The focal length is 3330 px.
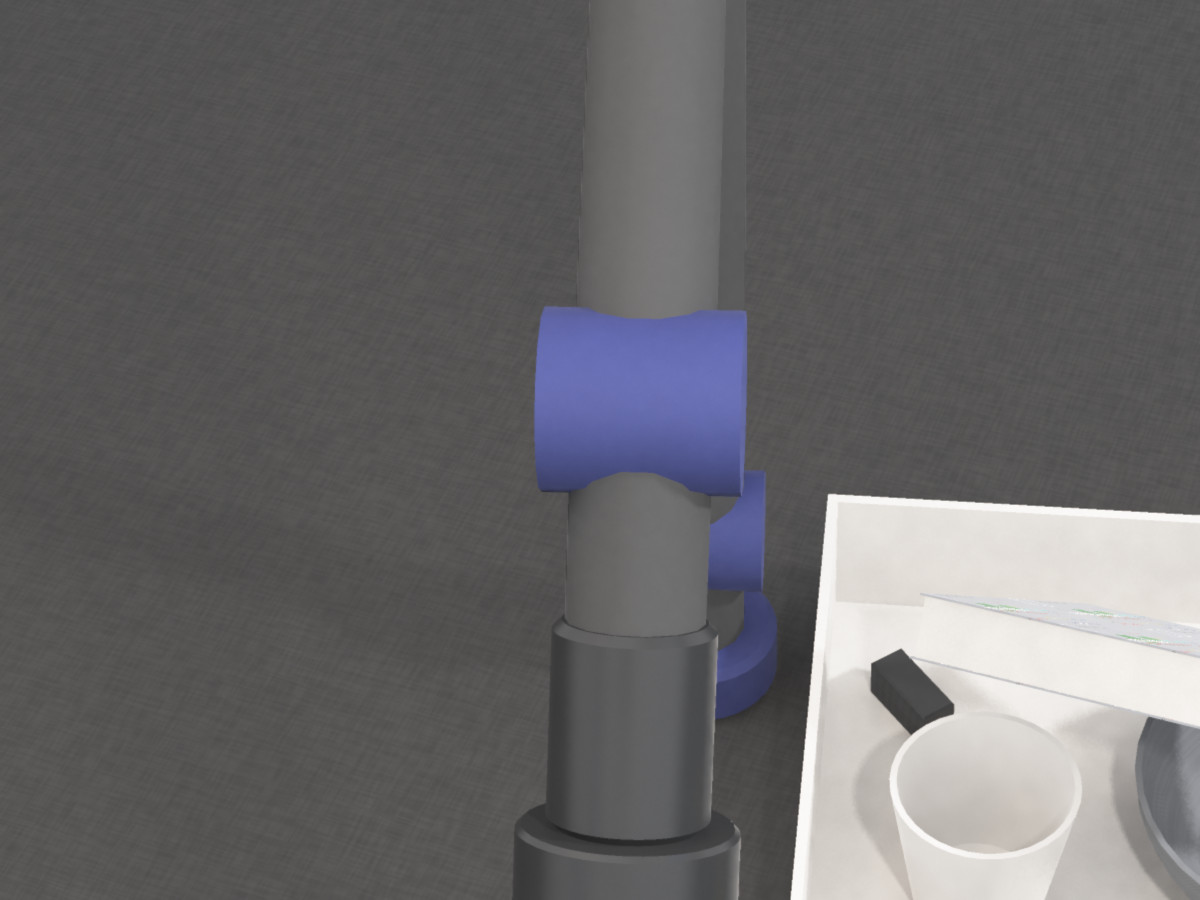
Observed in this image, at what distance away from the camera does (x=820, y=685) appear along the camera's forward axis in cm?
155.5

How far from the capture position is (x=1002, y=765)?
1.54 meters

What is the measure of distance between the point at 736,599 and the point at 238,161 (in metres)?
0.51

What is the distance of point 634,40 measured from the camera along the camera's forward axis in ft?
3.49

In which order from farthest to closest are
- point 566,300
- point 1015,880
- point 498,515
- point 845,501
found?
point 566,300
point 498,515
point 845,501
point 1015,880

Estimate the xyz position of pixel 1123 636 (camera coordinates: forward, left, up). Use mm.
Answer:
(1437, -226, -80)

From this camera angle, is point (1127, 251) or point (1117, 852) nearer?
point (1117, 852)

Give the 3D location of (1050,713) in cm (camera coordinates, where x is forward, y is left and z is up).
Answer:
(163.3, -22.1, -12.9)

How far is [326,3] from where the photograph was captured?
207.0 centimetres

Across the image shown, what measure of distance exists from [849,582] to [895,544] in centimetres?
3.7

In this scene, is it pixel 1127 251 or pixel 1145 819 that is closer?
pixel 1145 819

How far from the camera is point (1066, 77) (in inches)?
78.46

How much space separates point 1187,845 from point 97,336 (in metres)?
0.68

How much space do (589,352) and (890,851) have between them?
0.62 metres

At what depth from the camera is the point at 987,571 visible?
166.3 cm

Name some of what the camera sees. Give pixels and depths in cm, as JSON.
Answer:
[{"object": "block", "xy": [908, 692], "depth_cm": 161.5}]

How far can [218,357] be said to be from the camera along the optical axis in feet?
6.04

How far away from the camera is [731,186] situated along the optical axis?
145.9 centimetres
